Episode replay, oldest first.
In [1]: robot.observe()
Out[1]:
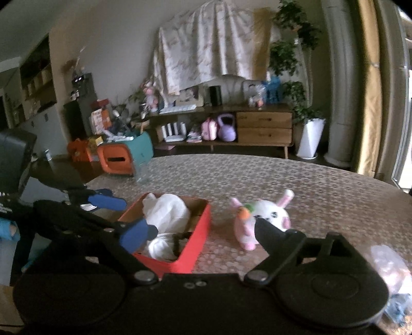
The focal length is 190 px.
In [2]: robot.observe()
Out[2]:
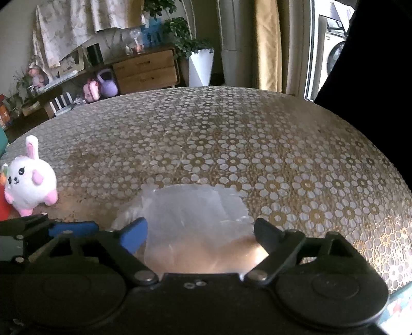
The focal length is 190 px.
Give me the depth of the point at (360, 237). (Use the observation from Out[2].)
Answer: Roughly 0.15 m.
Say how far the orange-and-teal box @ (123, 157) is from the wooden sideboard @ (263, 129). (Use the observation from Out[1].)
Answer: Roughly 1.29 m.
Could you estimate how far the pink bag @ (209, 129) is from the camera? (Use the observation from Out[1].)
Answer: Roughly 1.76 m.
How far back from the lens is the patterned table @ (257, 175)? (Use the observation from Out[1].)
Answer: Roughly 0.60 m.
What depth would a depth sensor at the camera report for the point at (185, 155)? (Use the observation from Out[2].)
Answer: Roughly 0.28 m.
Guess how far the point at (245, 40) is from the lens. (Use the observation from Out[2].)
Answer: Roughly 1.14 m.
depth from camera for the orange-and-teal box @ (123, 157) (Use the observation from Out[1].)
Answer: Roughly 0.66 m.
